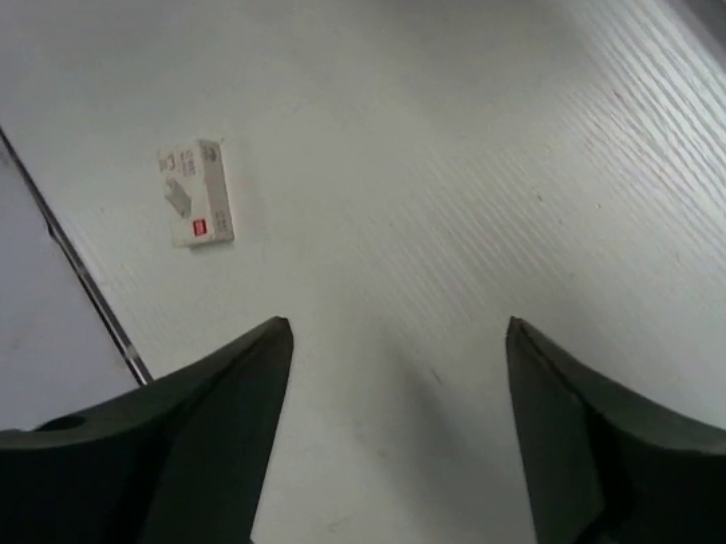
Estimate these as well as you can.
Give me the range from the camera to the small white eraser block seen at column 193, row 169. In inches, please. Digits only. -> 11
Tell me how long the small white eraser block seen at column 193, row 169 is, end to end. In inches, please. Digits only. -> 2
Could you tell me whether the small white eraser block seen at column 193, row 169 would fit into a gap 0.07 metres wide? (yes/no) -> yes
